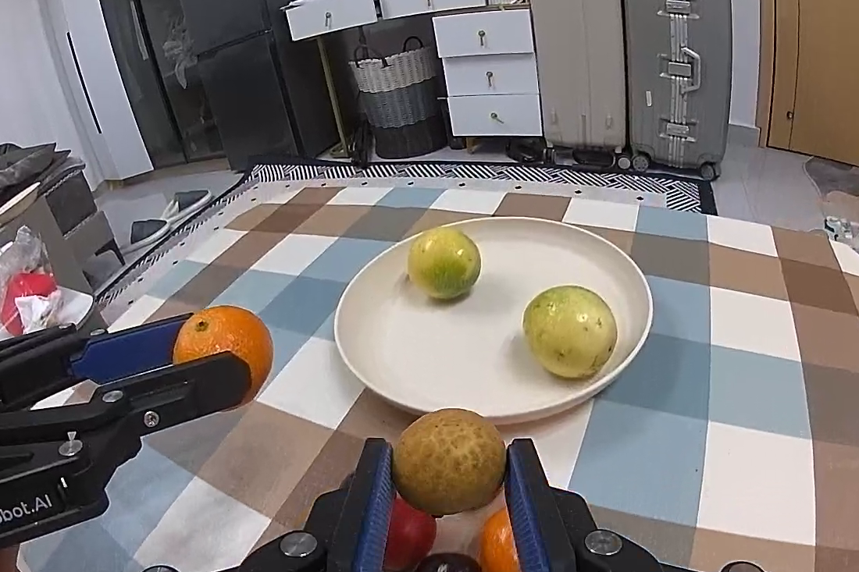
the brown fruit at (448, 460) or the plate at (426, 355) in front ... the brown fruit
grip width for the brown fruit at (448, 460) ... 3cm
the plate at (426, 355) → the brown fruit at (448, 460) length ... 19cm
